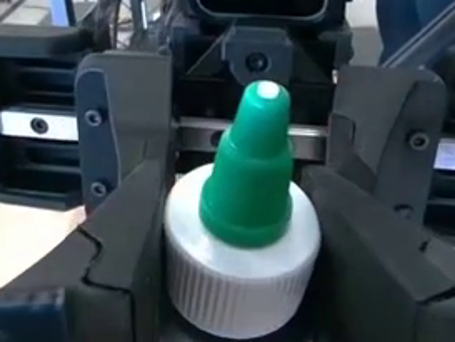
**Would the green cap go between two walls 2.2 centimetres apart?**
yep

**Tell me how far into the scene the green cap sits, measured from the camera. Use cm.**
approximately 8.1 centimetres

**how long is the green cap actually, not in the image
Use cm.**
approximately 2.5 centimetres

